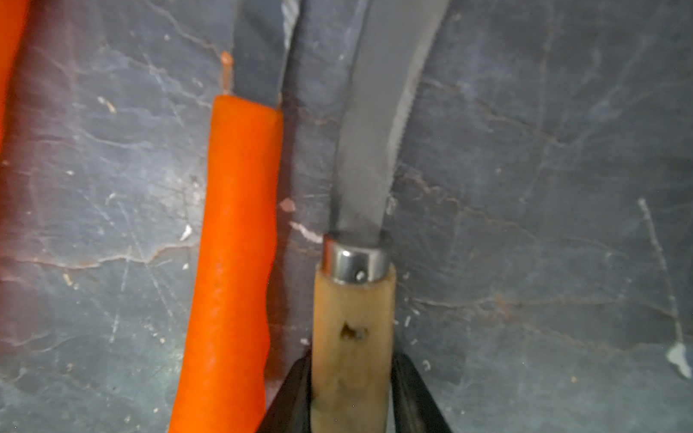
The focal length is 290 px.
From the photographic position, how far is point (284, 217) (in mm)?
80

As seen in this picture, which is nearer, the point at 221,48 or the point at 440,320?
the point at 221,48

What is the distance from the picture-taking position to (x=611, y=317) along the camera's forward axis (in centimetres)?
8.7

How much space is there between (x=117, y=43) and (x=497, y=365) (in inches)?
5.31

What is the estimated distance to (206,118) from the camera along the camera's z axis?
0.236 ft

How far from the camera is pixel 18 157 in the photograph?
0.08 m

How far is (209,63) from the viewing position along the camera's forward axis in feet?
0.22

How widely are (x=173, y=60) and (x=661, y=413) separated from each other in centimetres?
18.3

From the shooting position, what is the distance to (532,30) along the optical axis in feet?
0.21

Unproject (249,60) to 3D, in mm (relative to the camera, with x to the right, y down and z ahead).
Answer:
(-21, -32, 64)

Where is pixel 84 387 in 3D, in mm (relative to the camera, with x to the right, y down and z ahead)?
(-90, 55, 103)

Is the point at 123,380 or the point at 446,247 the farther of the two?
the point at 123,380

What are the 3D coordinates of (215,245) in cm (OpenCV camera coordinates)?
(-3.1, 0.6, 7.0)

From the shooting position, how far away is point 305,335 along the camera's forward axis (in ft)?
0.30

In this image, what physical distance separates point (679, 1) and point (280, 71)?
89 millimetres

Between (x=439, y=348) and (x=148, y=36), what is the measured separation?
4.41 inches

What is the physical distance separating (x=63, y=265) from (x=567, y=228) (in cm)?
14.5

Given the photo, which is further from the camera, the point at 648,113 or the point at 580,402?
the point at 580,402

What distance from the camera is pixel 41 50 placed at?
0.222 feet

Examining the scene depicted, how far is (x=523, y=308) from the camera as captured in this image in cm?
8.7

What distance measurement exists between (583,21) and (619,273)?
0.215ft
